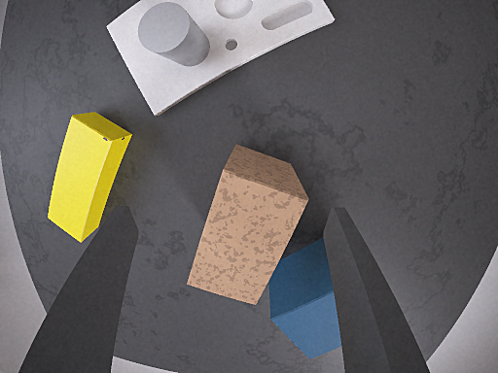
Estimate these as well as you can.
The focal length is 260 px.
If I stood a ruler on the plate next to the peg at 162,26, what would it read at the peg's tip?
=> about 5.1 centimetres
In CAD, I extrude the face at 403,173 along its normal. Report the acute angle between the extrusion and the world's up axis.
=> about 0°
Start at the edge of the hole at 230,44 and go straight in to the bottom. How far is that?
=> about 0.5 centimetres
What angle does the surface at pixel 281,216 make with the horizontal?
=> about 0°
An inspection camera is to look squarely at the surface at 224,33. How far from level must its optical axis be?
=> about 89°
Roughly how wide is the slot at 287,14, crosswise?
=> about 1.1 centimetres
